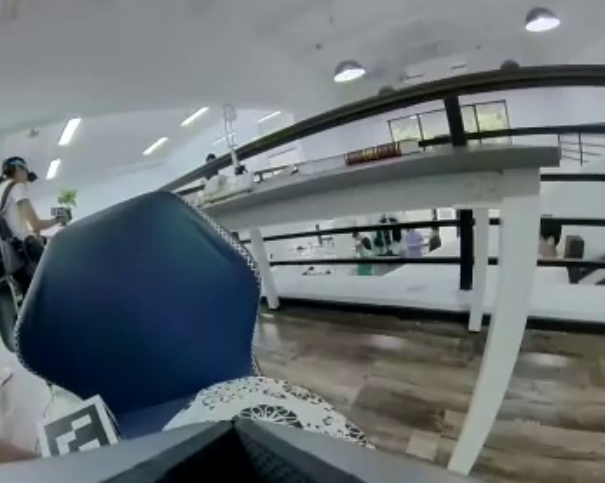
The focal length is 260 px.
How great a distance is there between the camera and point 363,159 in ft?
3.153

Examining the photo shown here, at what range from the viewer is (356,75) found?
427.2 centimetres

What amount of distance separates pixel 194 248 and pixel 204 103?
13.320 feet

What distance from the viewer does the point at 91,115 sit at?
226.4 cm

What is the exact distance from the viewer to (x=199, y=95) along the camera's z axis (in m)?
3.570

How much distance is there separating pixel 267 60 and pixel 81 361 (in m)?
5.822

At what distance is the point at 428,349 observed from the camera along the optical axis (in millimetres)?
1045

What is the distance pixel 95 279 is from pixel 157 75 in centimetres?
378.1

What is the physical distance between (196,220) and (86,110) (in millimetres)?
3142

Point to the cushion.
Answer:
(276, 405)

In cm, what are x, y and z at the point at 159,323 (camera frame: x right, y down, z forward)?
(-24.7, 14.0, 39.6)

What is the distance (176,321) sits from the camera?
0.405 m

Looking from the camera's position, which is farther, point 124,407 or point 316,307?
point 316,307

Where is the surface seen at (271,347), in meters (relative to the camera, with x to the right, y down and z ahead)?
(-0.147, 0.543, 1.271)

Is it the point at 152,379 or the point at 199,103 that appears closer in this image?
the point at 152,379

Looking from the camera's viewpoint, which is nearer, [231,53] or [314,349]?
[314,349]

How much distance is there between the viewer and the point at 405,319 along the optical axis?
1.288 m

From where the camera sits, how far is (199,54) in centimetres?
350.0
